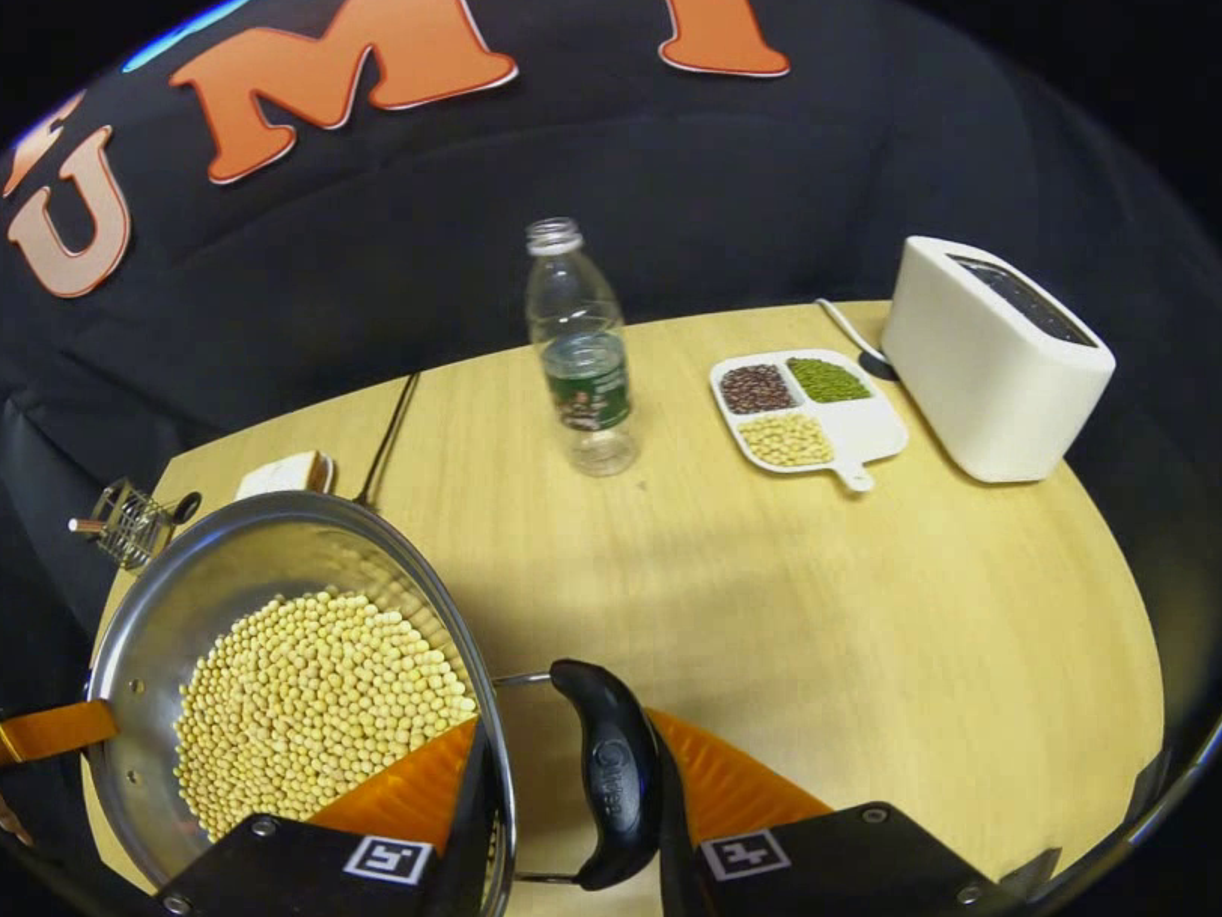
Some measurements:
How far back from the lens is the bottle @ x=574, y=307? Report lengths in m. I'd estimate 0.269 m.
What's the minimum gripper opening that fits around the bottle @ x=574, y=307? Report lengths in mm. Roughly 57 mm.
